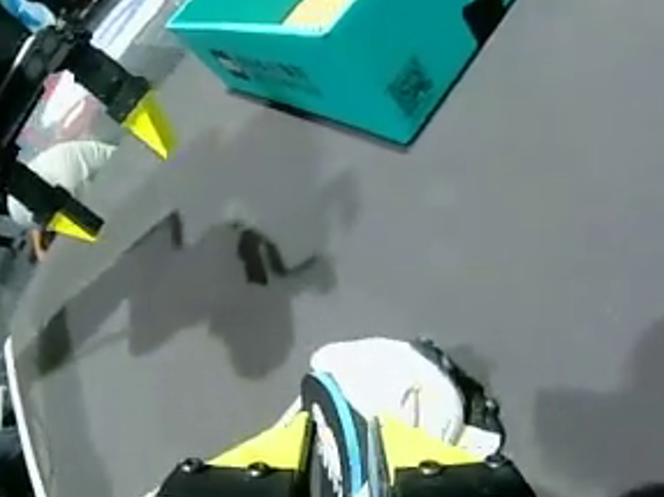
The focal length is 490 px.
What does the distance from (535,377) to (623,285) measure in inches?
3.15

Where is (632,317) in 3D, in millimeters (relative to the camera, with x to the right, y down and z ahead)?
(181, 43, 254)

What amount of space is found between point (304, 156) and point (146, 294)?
0.255 meters

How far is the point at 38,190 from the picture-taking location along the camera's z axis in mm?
297

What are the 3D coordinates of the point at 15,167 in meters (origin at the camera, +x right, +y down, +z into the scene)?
(-0.219, -0.055, 0.285)

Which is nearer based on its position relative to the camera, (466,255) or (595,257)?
(595,257)

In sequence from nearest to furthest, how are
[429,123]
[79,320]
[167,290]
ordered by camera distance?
[429,123]
[167,290]
[79,320]

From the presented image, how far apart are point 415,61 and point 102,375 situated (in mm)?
503

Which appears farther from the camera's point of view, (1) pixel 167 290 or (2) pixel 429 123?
(1) pixel 167 290

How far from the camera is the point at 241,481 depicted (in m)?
0.083

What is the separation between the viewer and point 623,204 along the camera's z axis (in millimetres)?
286

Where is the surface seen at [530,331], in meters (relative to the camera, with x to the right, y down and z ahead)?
(0.126, 0.053, 0.291)

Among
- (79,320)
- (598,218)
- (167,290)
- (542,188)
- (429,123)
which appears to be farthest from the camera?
(79,320)

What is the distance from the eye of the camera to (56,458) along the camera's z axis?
21.53 inches

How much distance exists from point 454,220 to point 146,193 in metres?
0.490

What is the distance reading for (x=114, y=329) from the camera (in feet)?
1.897

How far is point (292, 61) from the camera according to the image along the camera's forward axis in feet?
1.345

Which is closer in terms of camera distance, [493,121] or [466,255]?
[466,255]

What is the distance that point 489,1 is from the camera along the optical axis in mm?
411

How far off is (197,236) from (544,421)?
0.421 meters

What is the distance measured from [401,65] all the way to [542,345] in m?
0.242

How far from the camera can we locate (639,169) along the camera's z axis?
0.288 meters

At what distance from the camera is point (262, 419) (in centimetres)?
38.5
